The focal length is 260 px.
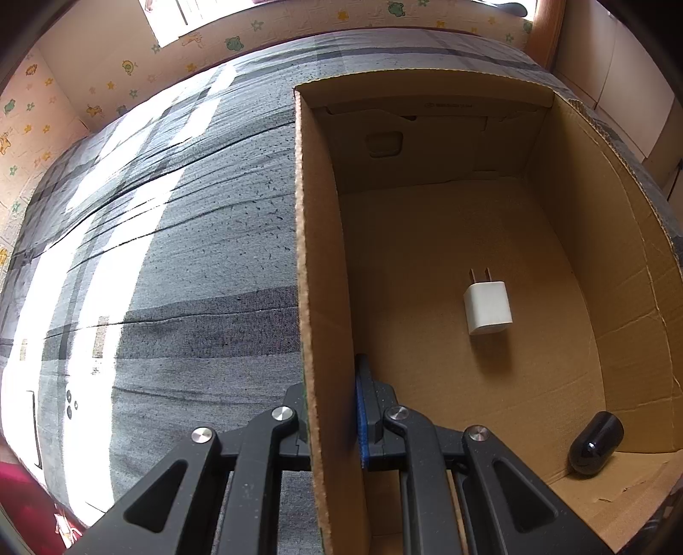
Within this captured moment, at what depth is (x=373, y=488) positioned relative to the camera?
13.6 cm

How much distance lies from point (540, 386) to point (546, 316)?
5.5 centimetres

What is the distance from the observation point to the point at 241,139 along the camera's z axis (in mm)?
308

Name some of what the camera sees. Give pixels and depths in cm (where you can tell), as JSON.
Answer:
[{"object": "open cardboard box", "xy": [311, 255], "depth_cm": 8.5}, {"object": "white plug charger", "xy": [488, 308], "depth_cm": 14.6}, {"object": "black cylinder", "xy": [596, 444]}]

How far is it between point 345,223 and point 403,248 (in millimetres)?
53

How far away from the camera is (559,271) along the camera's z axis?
0.548 ft

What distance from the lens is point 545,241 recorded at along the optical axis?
179mm

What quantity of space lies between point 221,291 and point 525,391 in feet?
0.833

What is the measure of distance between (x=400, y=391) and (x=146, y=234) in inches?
13.26

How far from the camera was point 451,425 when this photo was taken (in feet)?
0.477

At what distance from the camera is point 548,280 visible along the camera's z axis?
0.167 meters

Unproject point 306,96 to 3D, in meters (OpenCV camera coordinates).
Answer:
(-0.020, -0.132, 0.137)

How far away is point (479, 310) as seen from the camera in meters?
0.147

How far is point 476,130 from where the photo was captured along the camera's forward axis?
0.164 metres

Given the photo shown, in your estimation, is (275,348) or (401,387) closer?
(401,387)

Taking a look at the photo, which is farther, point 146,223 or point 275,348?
point 146,223

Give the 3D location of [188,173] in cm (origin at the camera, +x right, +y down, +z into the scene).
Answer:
(-21.4, -17.4, 30.4)

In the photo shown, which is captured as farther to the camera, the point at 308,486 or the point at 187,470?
the point at 308,486
